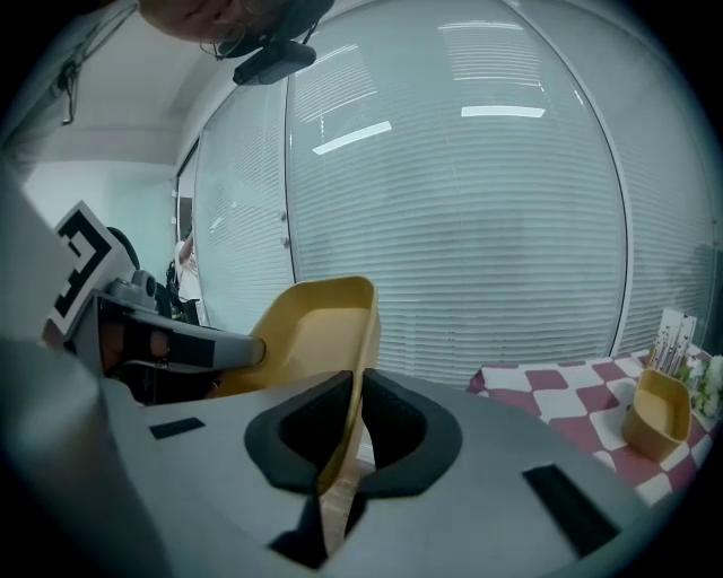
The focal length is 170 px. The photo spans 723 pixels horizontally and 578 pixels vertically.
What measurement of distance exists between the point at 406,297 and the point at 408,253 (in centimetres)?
11.7

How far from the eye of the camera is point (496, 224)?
12.68 inches

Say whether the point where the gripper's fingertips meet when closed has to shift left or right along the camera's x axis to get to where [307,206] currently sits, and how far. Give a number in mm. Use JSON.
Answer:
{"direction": "left", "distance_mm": 159}

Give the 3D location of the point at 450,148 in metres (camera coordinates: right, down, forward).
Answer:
(0.226, -0.333, 0.325)

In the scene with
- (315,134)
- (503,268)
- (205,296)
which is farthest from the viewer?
(205,296)

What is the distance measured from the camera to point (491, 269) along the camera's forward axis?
1.133 feet

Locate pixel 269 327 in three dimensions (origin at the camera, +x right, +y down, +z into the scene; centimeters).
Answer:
(-8.4, 4.2, 14.8)

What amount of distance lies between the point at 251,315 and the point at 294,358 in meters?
0.778

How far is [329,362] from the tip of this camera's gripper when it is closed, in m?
0.043

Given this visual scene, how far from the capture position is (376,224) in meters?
0.442

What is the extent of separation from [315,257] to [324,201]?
0.181m

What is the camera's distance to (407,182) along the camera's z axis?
0.388 metres

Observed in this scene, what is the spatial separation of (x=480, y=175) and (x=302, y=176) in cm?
52.9

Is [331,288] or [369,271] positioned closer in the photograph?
[331,288]

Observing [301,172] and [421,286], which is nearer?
[421,286]

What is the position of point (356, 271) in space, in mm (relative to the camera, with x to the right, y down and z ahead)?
(-6, -34, 492)

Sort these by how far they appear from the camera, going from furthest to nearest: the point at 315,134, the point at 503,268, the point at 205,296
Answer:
the point at 205,296
the point at 315,134
the point at 503,268

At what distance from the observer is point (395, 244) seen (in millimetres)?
432

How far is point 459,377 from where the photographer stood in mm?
422

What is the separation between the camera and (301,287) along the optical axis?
0.167 metres

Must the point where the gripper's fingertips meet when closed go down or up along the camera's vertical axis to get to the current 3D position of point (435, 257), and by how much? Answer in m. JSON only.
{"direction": "up", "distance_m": 0.116}

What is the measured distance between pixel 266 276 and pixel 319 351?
0.620m

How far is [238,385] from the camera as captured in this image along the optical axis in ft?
0.398

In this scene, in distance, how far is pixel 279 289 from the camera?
628mm

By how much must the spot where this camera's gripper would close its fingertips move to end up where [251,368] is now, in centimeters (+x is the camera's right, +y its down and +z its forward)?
(-9.0, 2.4, 2.4)

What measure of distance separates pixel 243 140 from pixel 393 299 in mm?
1048
